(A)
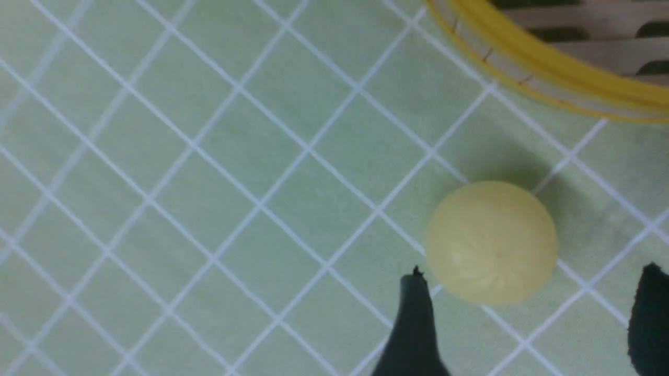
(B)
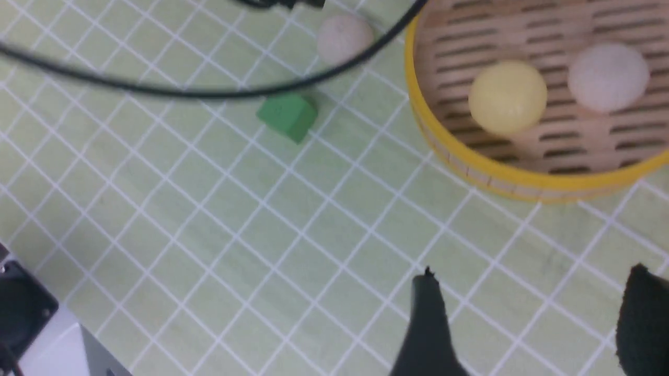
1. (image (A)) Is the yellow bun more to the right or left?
Right
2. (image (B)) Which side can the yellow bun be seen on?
Right
